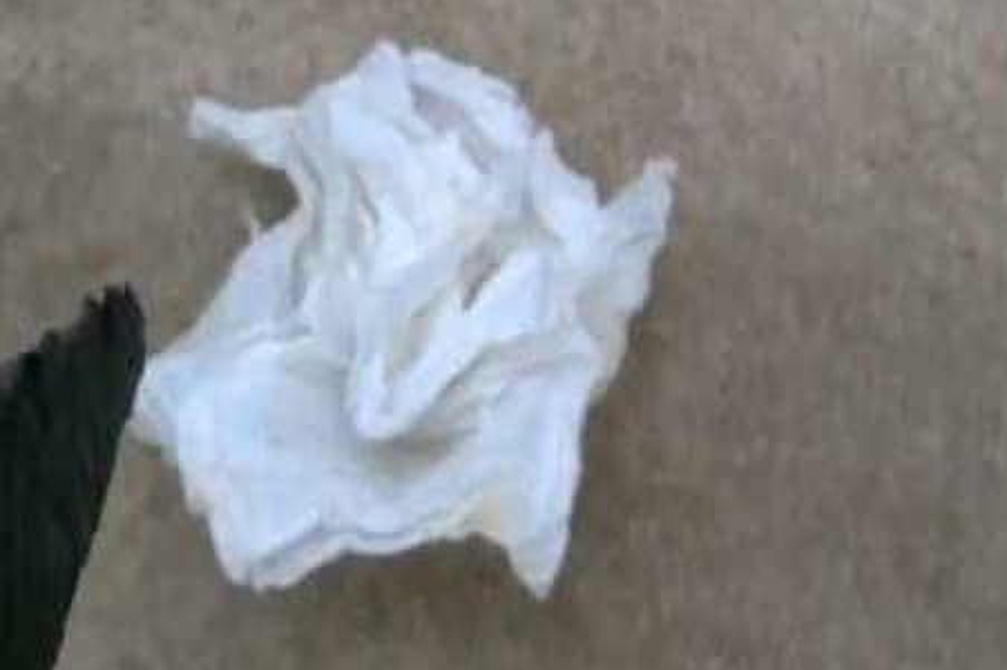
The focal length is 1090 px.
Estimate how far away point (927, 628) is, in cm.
19.5
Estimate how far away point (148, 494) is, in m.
0.22
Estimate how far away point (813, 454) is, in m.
0.21
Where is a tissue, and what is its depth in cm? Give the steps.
Position in the image: (411, 316)
Opposite edges: (358, 554), (450, 62)
Size in pixels = sqrt((450 - 358)^2 + (554 - 62)^2) = 501 px
Real size: about 9.0 cm
Depth = focal length * real size / size in pixels = 1090 * 9.0 / 501 = 19.6 cm
